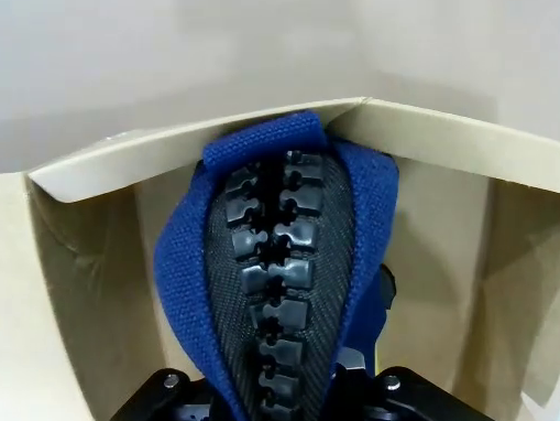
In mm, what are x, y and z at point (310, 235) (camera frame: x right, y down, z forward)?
(7, 5, 84)

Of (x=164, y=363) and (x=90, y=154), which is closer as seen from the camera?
(x=90, y=154)

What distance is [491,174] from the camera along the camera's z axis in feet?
0.326

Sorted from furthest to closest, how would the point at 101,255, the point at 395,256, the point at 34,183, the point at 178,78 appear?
the point at 395,256, the point at 178,78, the point at 101,255, the point at 34,183

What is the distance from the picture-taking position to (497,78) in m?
0.167

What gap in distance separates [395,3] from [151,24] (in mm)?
112

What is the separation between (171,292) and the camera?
0.089 meters

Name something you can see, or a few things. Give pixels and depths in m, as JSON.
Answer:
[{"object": "pouch", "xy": [272, 277], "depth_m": 0.084}, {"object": "box", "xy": [471, 143], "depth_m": 0.095}]

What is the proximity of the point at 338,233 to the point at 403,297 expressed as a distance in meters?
0.134

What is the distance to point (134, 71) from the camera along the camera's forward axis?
171mm

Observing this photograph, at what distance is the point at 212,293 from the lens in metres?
0.085

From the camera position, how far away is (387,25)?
0.533ft

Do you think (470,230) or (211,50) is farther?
(470,230)

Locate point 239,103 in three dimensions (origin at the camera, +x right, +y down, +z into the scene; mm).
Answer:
(-18, -48, 175)

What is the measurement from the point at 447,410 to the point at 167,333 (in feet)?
0.543

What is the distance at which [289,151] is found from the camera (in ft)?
0.302

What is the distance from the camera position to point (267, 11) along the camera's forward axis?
0.162 metres
